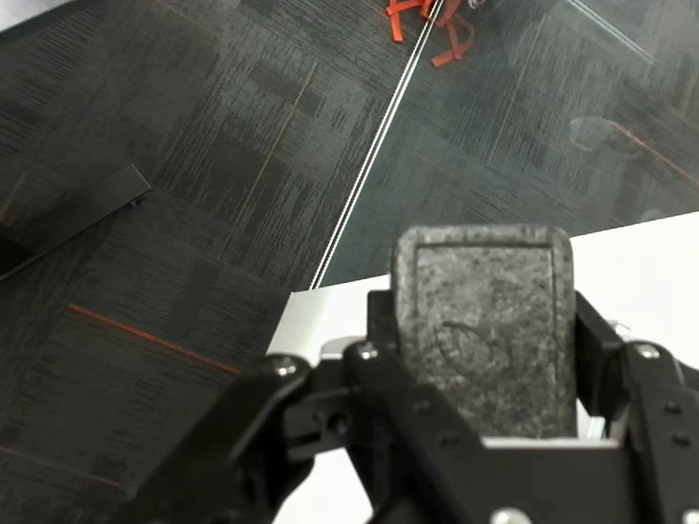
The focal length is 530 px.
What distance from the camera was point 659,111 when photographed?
6.154 ft

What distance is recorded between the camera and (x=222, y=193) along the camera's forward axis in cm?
132.7

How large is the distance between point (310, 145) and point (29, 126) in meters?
0.634

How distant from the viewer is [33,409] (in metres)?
1.154

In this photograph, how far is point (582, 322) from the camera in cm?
14.0

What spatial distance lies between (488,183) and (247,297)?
0.788 m

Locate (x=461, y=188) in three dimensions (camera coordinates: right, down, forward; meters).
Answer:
(0.329, -0.215, 1.558)

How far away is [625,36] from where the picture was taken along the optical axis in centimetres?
185.3

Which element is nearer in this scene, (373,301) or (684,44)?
(373,301)

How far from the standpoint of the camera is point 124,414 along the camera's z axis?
3.957ft

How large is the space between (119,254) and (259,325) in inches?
14.03

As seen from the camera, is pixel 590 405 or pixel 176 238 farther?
pixel 176 238

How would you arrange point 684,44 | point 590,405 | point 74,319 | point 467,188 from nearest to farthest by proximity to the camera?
point 590,405
point 74,319
point 467,188
point 684,44

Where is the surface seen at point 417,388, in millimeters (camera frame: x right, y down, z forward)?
(13, 24, 101)

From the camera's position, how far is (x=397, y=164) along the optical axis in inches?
58.82

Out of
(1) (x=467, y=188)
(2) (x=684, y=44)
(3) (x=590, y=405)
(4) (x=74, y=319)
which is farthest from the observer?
(2) (x=684, y=44)

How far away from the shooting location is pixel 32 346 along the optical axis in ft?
3.824

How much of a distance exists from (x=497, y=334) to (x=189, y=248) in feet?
4.000

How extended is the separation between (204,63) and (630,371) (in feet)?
4.609

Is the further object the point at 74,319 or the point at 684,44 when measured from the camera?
the point at 684,44

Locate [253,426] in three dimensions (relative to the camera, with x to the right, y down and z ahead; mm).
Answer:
(-17, 30, 98)

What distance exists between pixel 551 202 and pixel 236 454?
172.1 centimetres

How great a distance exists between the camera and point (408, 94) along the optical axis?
1529mm
